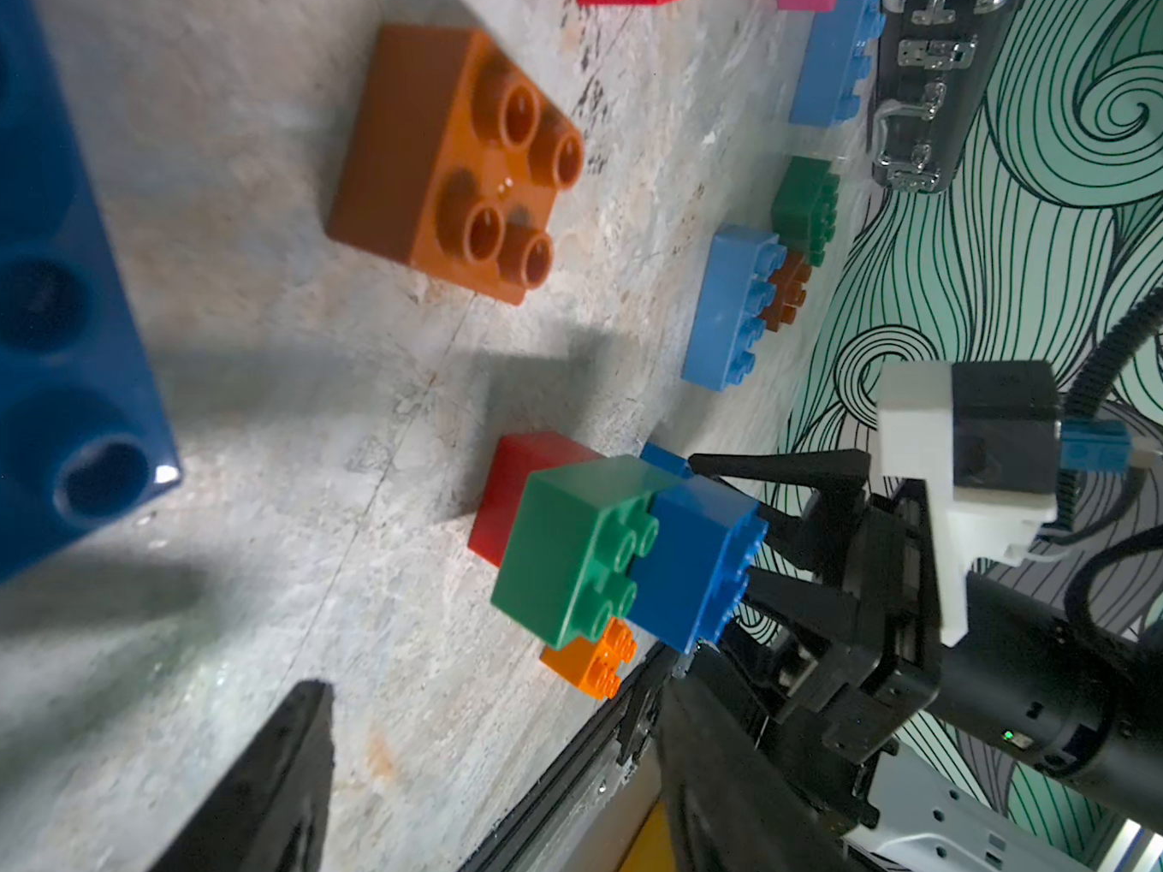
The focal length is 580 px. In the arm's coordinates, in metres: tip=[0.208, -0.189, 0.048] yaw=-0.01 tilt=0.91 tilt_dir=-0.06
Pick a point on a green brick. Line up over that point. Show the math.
Green brick: pixel (584, 525)
Going straight down, the gripper lands at: (331, 569)
Error right in the image ≈ 0.040 m
Error up in the image ≈ 0.001 m
Image right, in the arm's axes = (cos(yaw), sin(yaw)) = (cos(-0.01), sin(-0.01)) = (1.000, -0.010)
Image up, in the arm's axes = (-sin(yaw), cos(yaw)) = (0.010, 1.000)
Move = error right * image right + error up * image up = 0.040 * (1.000, -0.010) + 0.001 * (0.010, 1.000) = (0.040, 0.001) m
Target = tip + move = (0.208, -0.189) + (0.040, 0.001) = (0.248, -0.188) m
Distance to move = sqrt(0.040^2 + 0.001^2) = 0.040 m
Already lined up (within 0.02 m)? 0.040 >= 0.02, so no
